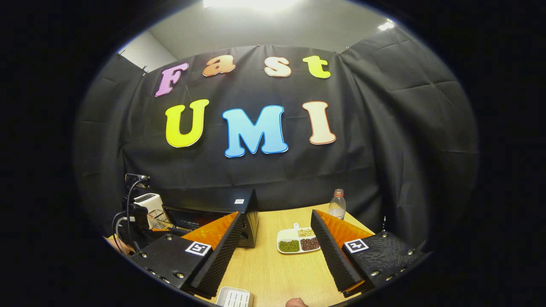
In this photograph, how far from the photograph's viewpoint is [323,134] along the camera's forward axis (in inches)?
28.95

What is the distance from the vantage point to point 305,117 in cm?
73.2

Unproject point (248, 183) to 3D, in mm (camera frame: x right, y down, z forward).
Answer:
(-138, 165, 701)

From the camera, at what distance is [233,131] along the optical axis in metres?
0.703

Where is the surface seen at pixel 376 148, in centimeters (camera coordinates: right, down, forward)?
(64.2, -6.0, 68.9)

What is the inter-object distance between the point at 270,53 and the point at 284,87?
394 mm

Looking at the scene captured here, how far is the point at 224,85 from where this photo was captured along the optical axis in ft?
2.291

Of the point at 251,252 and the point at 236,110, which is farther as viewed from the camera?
the point at 236,110

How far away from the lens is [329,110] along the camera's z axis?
2.448 feet

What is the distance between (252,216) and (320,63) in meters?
1.169

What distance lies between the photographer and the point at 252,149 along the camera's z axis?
0.707 metres

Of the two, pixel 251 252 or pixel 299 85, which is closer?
pixel 251 252

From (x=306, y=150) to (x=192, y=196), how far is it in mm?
605

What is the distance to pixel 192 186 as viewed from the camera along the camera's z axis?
685 mm

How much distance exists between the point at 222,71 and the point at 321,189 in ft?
3.415

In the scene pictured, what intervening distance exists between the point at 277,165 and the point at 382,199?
758 mm

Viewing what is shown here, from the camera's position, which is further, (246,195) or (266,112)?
(266,112)

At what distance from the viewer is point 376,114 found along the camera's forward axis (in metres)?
0.659

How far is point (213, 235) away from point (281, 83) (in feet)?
2.858

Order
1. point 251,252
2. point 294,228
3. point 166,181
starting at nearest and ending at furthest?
1. point 251,252
2. point 294,228
3. point 166,181

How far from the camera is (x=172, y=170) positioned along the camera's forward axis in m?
0.676

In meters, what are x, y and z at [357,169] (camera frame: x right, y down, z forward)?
(0.515, 0.094, 0.736)

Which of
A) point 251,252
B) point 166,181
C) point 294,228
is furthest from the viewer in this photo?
point 166,181
